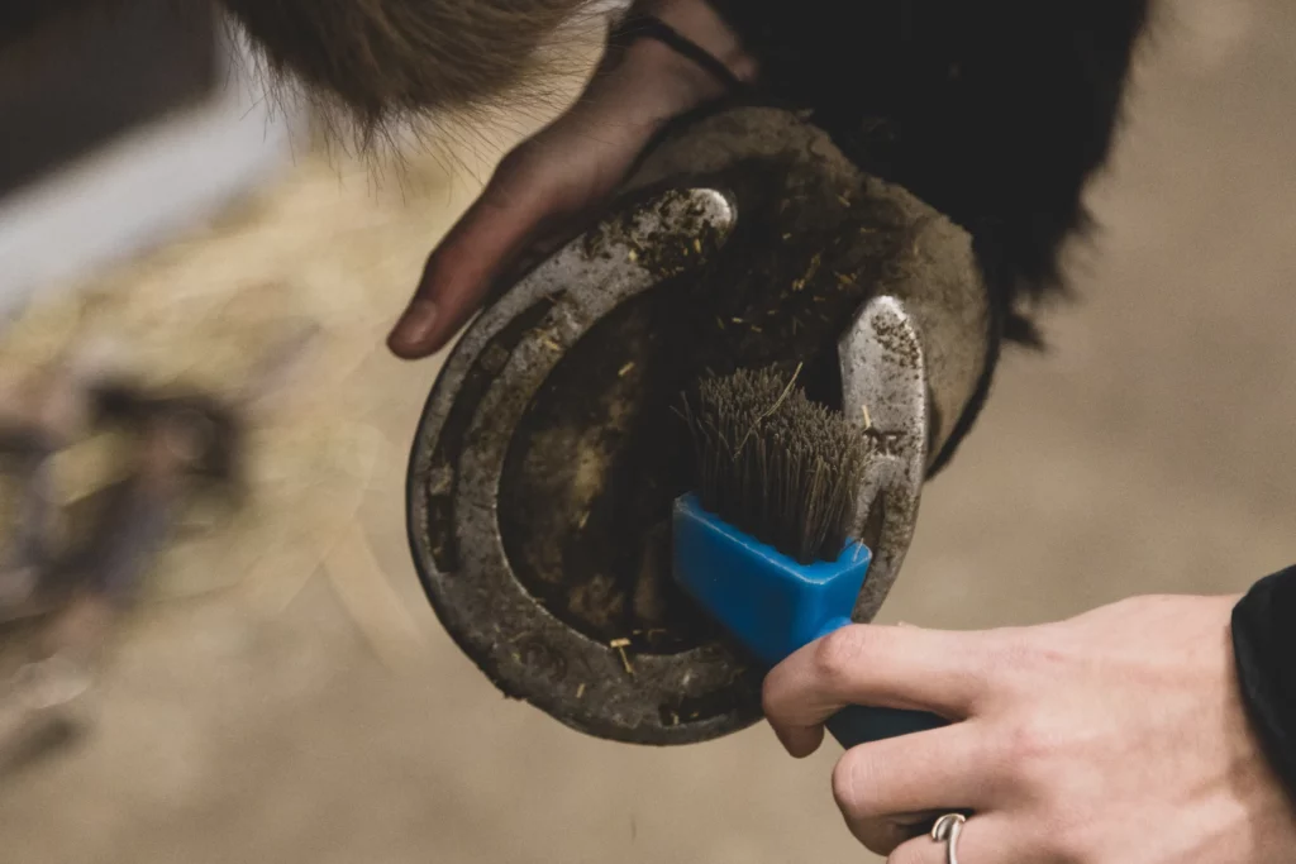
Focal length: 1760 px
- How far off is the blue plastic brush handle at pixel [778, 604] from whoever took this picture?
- Roughly 43.4 centimetres
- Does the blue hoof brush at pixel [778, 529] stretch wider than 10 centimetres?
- No
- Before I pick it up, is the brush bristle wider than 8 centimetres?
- No
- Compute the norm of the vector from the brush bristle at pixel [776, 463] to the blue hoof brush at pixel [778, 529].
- Roughly 1.7 centimetres
